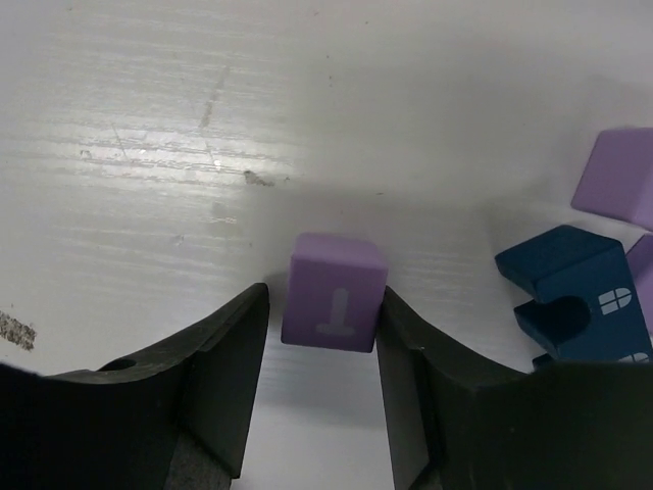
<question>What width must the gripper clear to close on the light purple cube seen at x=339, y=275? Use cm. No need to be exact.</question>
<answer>3 cm</answer>
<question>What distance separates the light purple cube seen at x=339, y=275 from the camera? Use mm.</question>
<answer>122 mm</answer>
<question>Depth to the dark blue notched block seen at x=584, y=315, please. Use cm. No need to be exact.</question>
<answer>13 cm</answer>
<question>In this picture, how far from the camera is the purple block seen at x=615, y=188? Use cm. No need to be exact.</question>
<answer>13 cm</answer>
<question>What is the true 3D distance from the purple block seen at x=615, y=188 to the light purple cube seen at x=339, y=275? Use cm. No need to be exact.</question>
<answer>9 cm</answer>
